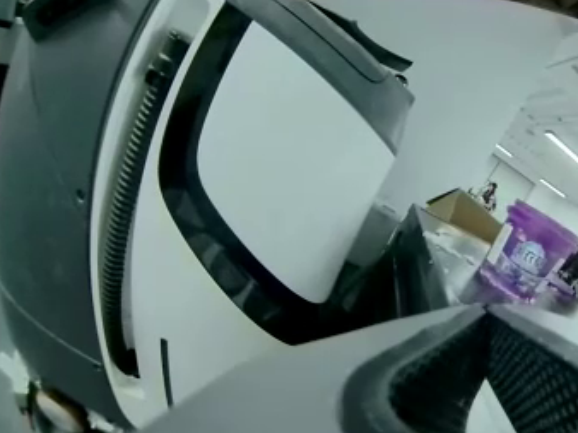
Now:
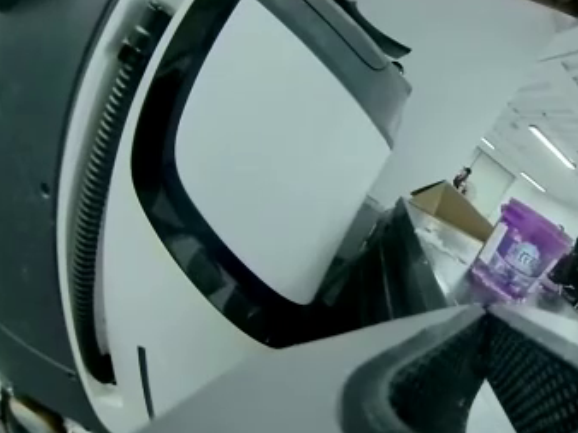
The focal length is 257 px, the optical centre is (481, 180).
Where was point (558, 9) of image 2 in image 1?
[563, 13]
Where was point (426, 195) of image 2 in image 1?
[441, 204]
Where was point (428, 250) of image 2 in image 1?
[435, 252]
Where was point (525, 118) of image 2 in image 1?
[541, 124]
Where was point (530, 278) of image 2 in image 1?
[537, 277]
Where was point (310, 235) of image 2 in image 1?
[320, 236]
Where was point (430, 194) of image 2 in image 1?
[444, 202]
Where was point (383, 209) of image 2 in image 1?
[399, 218]
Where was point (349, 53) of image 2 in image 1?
[349, 69]
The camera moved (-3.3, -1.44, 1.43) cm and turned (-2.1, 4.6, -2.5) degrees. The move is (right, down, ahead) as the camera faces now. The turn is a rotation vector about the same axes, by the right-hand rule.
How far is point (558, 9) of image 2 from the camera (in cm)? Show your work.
In image 1: (563, 13)
Lens distortion: too large to triangulate
Depth by eye ≈ 164.5 cm
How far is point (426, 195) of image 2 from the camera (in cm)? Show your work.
In image 1: (441, 204)
Lens distortion: small
With the camera's turn undone = (441, 204) rotated by (2.1, -4.6, 2.5) degrees = (419, 193)
Parallax in x = 419 - 426 = -7 px, too small to triangulate
Depth by eye ≈ 117.9 cm
